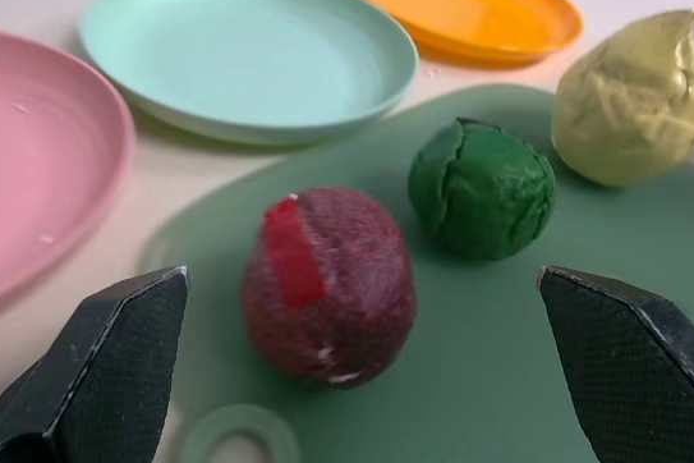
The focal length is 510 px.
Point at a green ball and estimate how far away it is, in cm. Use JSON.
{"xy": [481, 187], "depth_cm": 18.9}
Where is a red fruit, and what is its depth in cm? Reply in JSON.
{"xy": [327, 292], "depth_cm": 13.8}
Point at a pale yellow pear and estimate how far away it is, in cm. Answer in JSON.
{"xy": [638, 102], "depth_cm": 22.8}
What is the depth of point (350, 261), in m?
0.142
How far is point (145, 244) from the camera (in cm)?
19.7
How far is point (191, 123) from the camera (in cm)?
23.6
